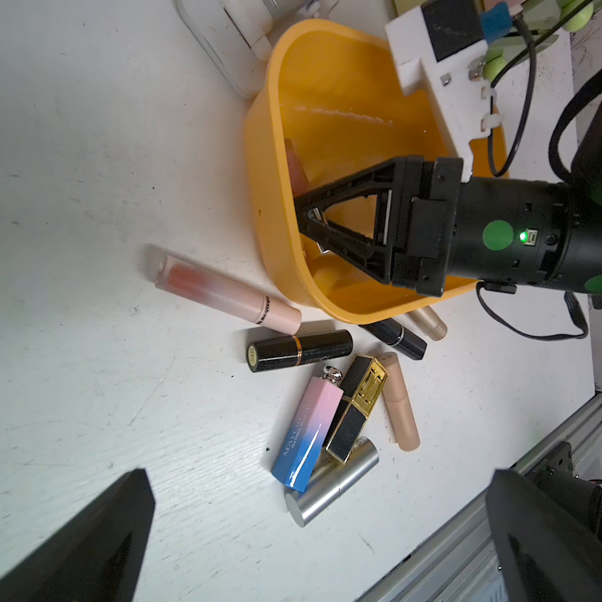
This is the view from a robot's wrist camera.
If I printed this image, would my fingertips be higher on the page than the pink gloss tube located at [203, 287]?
No.
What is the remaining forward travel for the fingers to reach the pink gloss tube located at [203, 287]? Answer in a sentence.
Looking down the gripper's axis, the fingertips are behind the pink gloss tube located at [203, 287] by 11.4 cm.
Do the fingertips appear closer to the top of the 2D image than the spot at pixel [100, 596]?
Yes.
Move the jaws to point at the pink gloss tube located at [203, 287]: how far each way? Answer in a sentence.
The horizontal and vertical correction to target the pink gloss tube located at [203, 287] is 7.3 cm left and 0.5 cm up.
